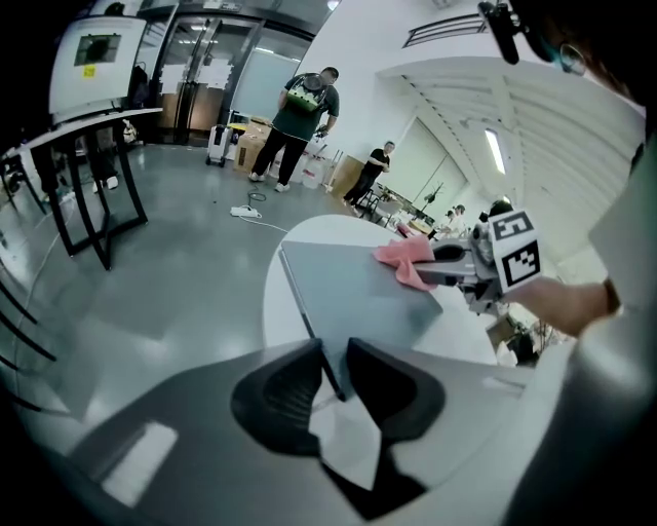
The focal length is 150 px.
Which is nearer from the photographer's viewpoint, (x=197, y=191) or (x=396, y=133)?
(x=197, y=191)

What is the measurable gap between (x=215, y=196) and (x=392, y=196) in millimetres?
3753

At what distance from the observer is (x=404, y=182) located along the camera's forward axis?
153.61 inches

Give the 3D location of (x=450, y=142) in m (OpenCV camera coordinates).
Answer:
(3.252, -3.262, 3.001)

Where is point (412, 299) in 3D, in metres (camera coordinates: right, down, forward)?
(0.118, 0.057, 0.210)

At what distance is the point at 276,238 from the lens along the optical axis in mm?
1268

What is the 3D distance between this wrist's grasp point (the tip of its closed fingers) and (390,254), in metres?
0.17

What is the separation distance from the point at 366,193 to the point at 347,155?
0.99 metres

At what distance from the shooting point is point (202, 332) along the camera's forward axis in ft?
1.92

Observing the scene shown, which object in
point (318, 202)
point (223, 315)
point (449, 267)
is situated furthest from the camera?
point (318, 202)

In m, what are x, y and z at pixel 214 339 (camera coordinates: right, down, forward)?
(-0.565, 0.379, 0.592)

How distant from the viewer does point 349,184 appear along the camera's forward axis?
10.740ft

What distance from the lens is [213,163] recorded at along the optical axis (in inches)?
69.15

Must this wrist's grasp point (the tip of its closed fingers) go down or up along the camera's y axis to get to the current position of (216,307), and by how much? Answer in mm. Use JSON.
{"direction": "down", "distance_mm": 197}

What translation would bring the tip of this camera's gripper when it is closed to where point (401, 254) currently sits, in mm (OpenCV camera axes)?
(104, -64, 124)

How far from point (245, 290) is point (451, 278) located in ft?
3.15

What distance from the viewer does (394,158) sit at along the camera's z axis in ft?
10.86

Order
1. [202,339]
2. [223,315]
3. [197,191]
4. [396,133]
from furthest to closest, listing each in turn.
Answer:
[396,133], [197,191], [223,315], [202,339]

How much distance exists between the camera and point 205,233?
0.96m

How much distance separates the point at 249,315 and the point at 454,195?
686.2 cm

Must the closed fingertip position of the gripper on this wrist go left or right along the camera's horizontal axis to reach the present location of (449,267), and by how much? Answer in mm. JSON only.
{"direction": "right", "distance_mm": 163}

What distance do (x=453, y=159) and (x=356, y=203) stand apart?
11.615ft

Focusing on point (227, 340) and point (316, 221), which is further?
point (227, 340)

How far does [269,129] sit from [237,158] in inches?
28.04

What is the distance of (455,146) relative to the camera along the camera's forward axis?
308.0 cm

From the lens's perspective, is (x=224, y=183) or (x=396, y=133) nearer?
(x=224, y=183)

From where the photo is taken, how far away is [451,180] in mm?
4089
